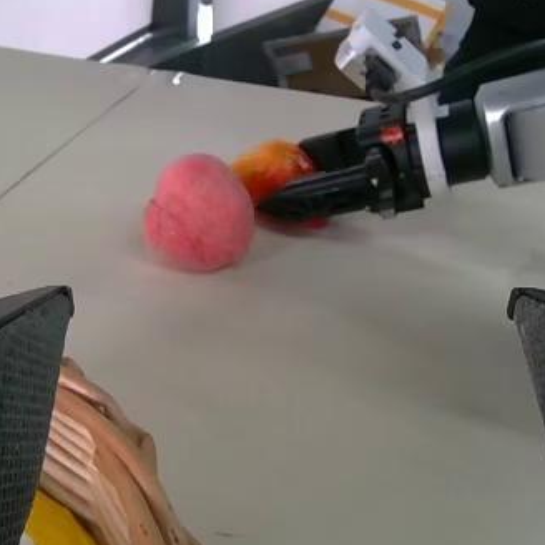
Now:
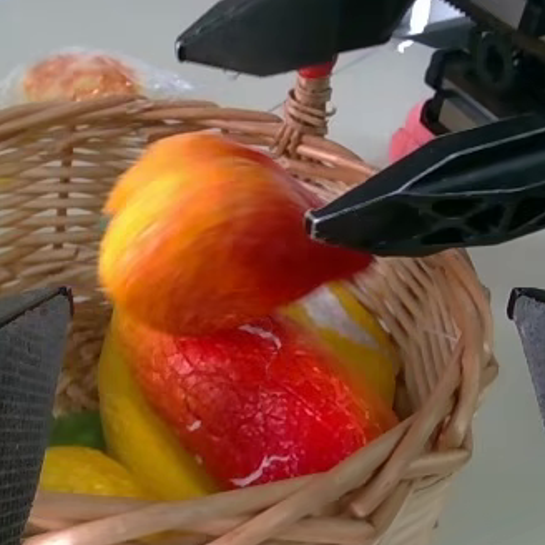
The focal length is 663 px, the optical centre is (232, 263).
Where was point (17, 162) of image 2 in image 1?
out of view
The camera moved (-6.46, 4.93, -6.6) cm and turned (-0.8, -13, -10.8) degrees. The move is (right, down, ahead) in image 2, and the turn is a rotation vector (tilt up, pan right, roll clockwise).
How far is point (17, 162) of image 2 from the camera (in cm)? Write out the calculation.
In image 1: out of view, so can't triangulate
Estimated depth ≈ 25.0 cm
